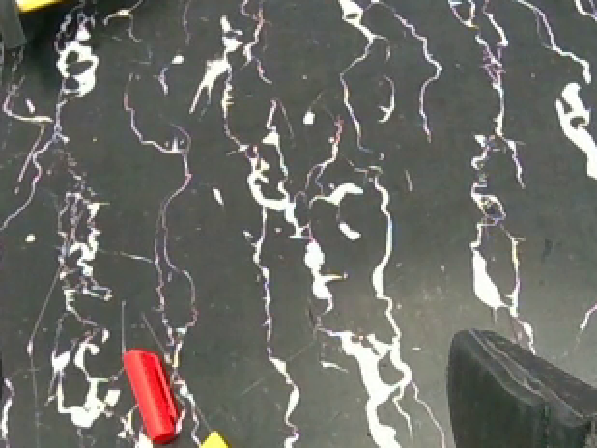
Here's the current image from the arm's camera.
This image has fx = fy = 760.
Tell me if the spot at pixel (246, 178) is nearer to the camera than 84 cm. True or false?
True

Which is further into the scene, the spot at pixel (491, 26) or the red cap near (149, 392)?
spot at pixel (491, 26)

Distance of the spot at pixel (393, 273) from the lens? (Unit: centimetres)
33

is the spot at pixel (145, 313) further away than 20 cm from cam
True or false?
True

